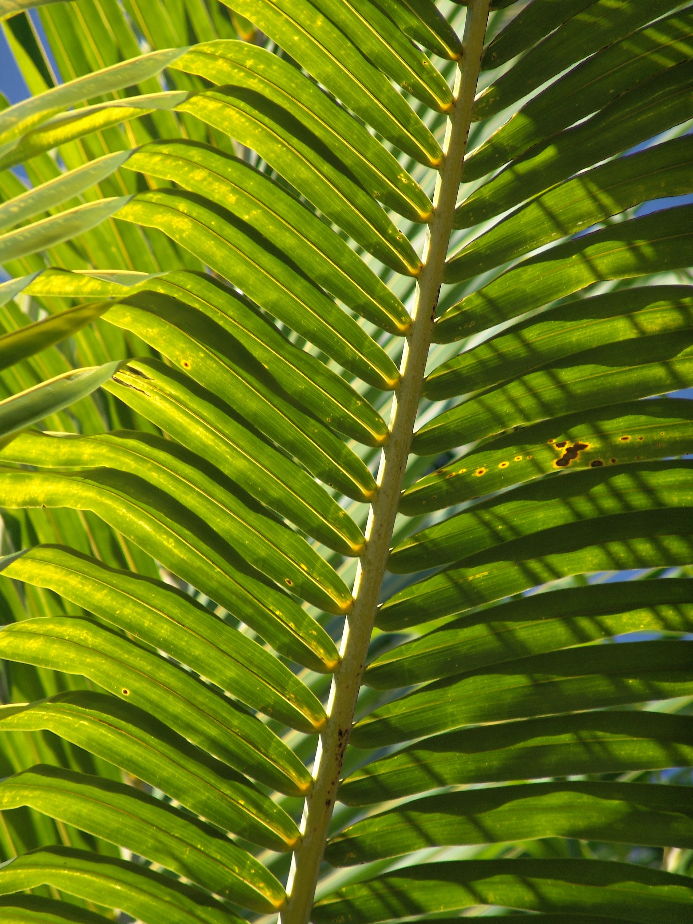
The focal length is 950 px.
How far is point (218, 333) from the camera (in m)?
0.811
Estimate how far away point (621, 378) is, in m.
0.819
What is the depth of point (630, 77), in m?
0.801
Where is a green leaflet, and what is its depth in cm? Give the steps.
Pixel: (275, 223)
Edges: (153, 142), (408, 317)
Apparent size = sqrt((408 - 153)**2 + (317 - 142)**2) = 309 px
Real size ~ 27.0 cm
Distance from the camera = focal length * real size / apparent size = 950 * 27.0 / 309 = 83.0 cm
